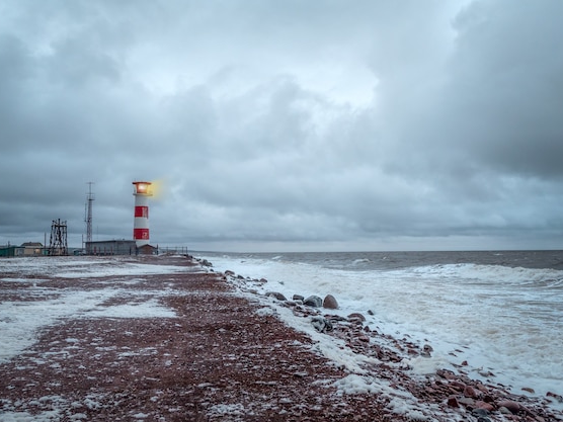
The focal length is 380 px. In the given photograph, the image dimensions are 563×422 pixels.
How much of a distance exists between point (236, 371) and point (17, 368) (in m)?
3.30

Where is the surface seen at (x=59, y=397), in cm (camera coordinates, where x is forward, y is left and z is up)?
(456, 274, -230)

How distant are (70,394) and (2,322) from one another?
549cm

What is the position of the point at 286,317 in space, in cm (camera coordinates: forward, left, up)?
(1070, -12, -303)

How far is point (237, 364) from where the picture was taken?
606 centimetres

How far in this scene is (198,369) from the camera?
575 centimetres

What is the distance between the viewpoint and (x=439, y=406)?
4943 millimetres

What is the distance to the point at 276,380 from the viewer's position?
534 centimetres

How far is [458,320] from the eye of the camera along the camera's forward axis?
12.4 metres

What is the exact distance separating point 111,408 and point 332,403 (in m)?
2.59

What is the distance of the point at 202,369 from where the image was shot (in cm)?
575

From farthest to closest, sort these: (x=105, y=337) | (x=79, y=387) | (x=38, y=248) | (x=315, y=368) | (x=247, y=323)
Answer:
(x=38, y=248), (x=247, y=323), (x=105, y=337), (x=315, y=368), (x=79, y=387)

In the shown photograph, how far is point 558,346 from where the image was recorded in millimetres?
9459

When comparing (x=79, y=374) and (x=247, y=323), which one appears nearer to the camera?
(x=79, y=374)

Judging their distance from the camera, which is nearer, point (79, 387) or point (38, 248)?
point (79, 387)

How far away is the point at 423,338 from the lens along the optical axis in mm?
10213

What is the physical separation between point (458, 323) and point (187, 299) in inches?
361

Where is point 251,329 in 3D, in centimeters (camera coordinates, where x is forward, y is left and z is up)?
(880, 70, -278)

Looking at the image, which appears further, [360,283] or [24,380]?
[360,283]

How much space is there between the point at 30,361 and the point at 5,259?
48.8m

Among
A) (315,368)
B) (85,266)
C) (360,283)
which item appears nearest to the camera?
(315,368)

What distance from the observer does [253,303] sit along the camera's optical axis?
1325cm

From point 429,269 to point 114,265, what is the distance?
32803 millimetres
